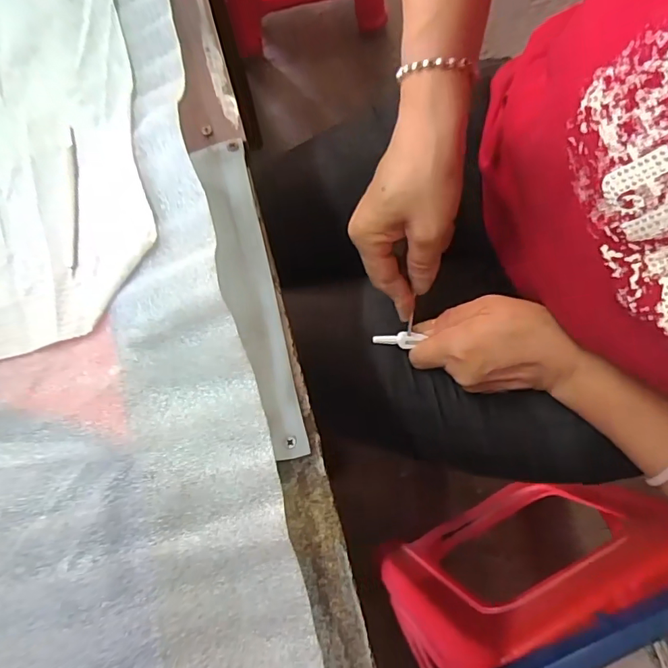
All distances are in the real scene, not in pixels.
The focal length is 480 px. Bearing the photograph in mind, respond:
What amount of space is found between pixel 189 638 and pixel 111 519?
0.072m

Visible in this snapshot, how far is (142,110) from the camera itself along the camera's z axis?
0.313m

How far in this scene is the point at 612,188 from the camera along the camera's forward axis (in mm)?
201

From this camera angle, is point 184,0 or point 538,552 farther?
point 538,552

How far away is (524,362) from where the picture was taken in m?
0.333

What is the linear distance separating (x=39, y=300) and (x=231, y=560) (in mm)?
190

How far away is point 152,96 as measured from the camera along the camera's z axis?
0.315 m

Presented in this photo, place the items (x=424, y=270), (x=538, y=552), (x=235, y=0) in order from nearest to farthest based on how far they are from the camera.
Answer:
(x=424, y=270)
(x=538, y=552)
(x=235, y=0)

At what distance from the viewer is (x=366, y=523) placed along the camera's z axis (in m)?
0.871

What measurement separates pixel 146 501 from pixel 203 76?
275 millimetres

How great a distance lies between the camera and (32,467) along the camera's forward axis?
26.4cm

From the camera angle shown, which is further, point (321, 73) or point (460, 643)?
point (321, 73)

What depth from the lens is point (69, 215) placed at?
305 millimetres

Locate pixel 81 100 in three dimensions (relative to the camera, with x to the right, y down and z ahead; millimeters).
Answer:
(-170, -157, 323)

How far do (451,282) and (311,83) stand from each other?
914 millimetres

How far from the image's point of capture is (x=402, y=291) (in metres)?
0.345

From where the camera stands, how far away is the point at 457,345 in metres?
0.338

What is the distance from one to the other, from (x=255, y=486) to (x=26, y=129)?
0.280 metres

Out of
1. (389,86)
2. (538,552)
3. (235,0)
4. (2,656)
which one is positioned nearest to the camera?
(2,656)

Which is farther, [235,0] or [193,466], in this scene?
[235,0]

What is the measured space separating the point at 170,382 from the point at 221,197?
0.120 m

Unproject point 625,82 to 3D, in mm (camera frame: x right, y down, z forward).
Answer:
(108, -93, 178)

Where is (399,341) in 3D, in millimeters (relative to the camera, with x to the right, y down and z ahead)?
(50, 5, 370)
